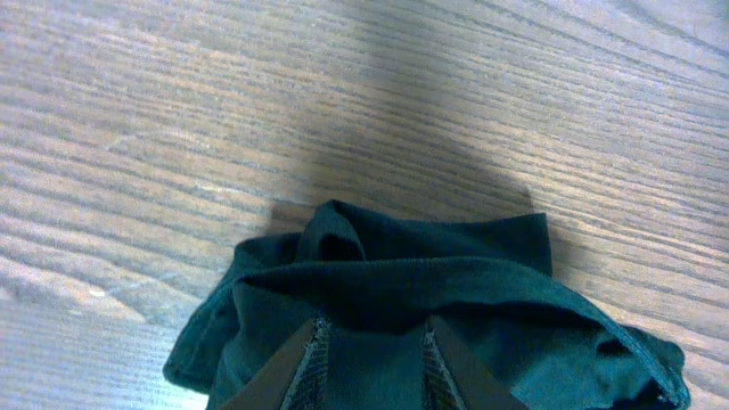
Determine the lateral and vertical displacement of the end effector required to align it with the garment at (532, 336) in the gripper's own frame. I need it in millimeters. right 61, down 29
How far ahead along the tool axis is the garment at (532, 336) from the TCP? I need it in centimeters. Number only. 2.9
